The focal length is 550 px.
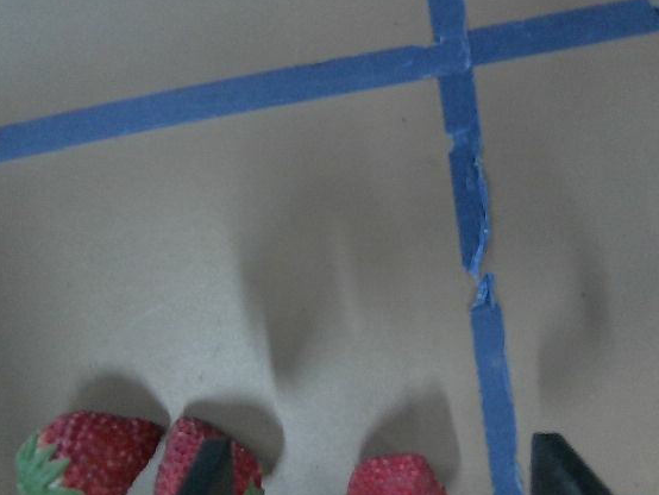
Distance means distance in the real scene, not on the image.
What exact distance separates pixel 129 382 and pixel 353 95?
114 mm

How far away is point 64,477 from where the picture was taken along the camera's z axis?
0.154 metres

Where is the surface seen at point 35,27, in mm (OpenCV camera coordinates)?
(-85, -63, 161)

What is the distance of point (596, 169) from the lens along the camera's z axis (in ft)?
0.516

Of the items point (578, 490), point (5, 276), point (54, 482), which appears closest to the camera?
point (578, 490)

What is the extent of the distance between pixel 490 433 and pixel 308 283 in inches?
2.93

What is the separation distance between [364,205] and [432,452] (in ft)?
0.268

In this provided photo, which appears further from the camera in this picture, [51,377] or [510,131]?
[51,377]

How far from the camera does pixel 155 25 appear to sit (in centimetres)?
15.8

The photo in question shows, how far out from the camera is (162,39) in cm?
15.9

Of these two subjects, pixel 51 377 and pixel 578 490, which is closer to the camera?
pixel 578 490

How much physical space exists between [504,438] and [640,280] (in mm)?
63

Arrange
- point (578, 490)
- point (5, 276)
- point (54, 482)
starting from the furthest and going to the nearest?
point (5, 276) → point (54, 482) → point (578, 490)

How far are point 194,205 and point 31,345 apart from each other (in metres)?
0.071

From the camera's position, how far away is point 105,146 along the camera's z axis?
0.542ft

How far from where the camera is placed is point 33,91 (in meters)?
0.164

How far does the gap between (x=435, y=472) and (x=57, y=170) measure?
5.91 inches

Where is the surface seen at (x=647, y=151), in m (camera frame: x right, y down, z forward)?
(0.090, -0.027, 0.156)

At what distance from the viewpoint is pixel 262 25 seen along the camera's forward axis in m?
0.157

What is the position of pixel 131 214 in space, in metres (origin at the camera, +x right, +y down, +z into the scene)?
(-0.060, -0.010, 0.168)

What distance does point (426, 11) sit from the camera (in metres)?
0.153

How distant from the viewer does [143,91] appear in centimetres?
16.2

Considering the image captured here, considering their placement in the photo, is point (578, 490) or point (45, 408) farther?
point (45, 408)
